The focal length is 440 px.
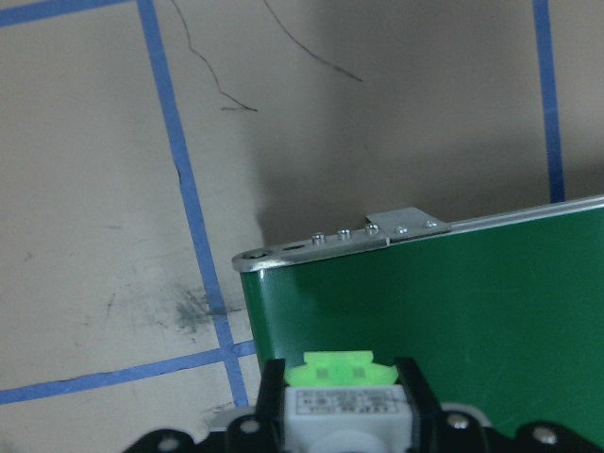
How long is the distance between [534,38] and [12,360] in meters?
0.411

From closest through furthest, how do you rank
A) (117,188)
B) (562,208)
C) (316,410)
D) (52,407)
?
(316,410), (562,208), (117,188), (52,407)

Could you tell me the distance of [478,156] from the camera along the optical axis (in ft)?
0.952

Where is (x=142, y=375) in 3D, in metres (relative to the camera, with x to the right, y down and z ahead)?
(-0.115, 0.106, 0.306)

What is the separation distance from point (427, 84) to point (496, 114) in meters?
0.051

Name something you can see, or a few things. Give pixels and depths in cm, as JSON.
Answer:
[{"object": "button", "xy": [344, 395], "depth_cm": 12.5}, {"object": "belt", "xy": [453, 330], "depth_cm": 23.7}]

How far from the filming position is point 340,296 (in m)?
0.230

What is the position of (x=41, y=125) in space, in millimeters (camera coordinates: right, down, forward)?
(-168, -62, 275)

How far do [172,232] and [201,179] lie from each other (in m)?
0.041

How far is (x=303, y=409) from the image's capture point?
12.2cm

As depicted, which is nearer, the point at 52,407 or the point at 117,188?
the point at 117,188

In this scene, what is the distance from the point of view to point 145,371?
30.6 centimetres

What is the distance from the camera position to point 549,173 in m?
0.294

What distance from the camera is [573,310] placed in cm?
23.8

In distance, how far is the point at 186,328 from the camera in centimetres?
30.2

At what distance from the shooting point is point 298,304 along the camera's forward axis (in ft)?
0.752

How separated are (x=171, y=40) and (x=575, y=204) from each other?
253 mm

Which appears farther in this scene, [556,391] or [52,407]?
[52,407]
